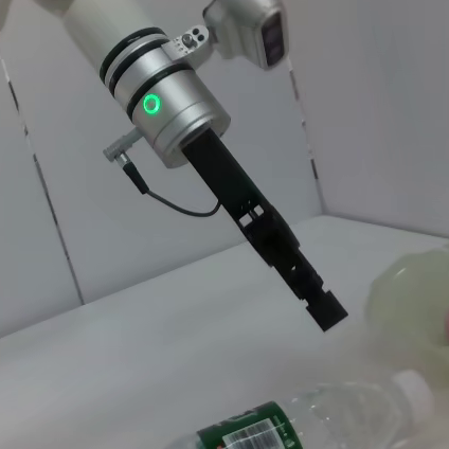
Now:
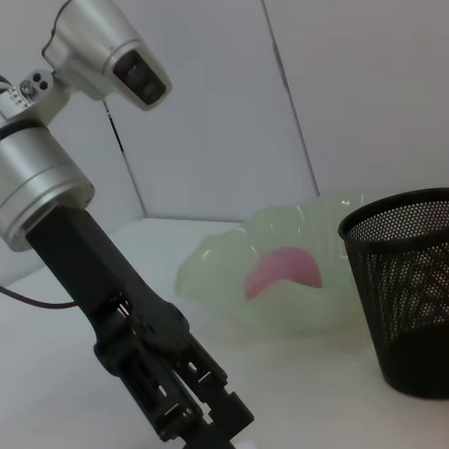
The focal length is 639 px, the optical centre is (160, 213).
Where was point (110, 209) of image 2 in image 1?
[287, 201]
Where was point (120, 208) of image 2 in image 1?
[298, 201]
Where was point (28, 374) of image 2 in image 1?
[197, 368]
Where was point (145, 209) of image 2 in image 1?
[325, 205]
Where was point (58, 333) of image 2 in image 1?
[229, 329]
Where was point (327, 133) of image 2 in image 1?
out of view
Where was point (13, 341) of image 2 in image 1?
[183, 329]
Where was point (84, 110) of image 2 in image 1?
[272, 98]
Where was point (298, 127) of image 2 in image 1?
out of view
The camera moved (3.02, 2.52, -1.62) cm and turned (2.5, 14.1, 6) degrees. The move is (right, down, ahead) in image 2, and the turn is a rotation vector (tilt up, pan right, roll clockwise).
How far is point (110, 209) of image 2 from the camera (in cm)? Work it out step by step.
In image 1: (287, 201)
Lens distortion: small
Without the rotation = (287, 201) rotated by (-2.5, -14.1, -6) degrees = (128, 224)
Disparity in x = 128 - 110 = 18 px
Pixels from centre = 128 - 160 = -32 px
Depth = (focal length * move right - pixels from centre * move ahead) / disparity = (639 * 3.02 - (-32) * (-1.62)) / 18 = (1929.78 - 51.84) / 18 = 1877.94 / 18 = 104.3 cm
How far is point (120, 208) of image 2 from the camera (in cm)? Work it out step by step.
In image 1: (298, 201)
Lens distortion: small
Without the rotation = (298, 201) rotated by (-2.5, -14.1, -6) degrees = (138, 223)
Disparity in x = 138 - 120 = 18 px
Pixels from centre = 138 - 160 = -22 px
Depth = (focal length * move right - pixels from centre * move ahead) / disparity = (639 * 3.02 - (-22) * (-1.62)) / 18 = (1929.78 - 35.64) / 18 = 1894.14 / 18 = 105.2 cm
